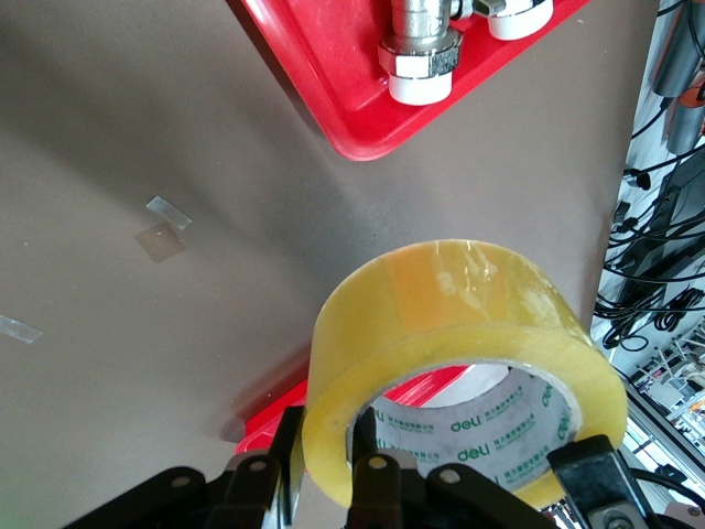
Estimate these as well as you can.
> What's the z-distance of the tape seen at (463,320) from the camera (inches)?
Around 4.6 in.
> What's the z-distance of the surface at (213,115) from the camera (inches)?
Around 10.0 in.
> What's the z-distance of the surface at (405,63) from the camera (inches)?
Around 9.8 in.
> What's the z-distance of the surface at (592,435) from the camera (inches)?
Around 5.6 in.
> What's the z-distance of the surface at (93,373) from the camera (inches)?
Around 13.6 in.
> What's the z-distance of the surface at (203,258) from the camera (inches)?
Around 12.7 in.
